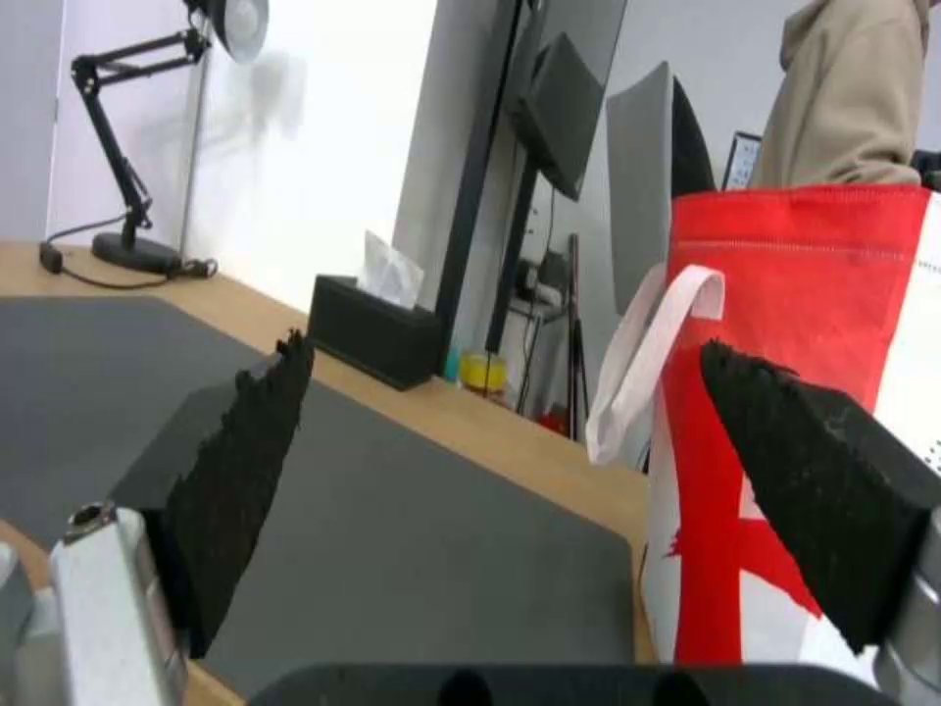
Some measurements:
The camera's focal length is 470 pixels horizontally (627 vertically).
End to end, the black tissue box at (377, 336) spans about 234 millimeters.
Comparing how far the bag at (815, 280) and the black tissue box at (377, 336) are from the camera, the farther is the black tissue box.
